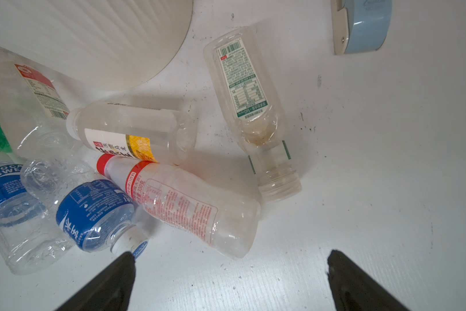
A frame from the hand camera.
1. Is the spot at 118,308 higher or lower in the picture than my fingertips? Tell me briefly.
In the picture, the spot at 118,308 appears lower than the fingertips.
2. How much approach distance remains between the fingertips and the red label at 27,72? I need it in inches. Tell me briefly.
8.6 inches forward.
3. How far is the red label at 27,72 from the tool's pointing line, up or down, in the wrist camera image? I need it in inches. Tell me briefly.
I'd say 2.3 inches up.
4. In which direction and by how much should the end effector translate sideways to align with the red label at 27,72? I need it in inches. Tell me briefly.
Best guess: 10.7 inches left.
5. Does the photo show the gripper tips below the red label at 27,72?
Yes.
